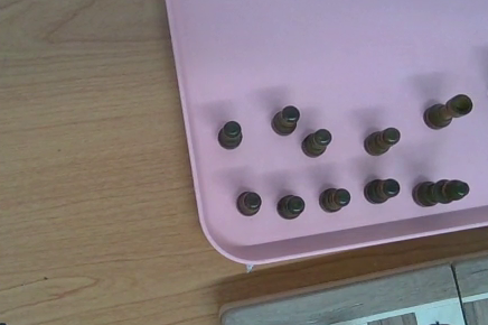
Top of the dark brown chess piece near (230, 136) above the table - 2.3 cm.
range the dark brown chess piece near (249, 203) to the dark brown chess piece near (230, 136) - 4.3 cm.
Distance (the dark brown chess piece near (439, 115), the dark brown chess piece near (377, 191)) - 6.6 cm.
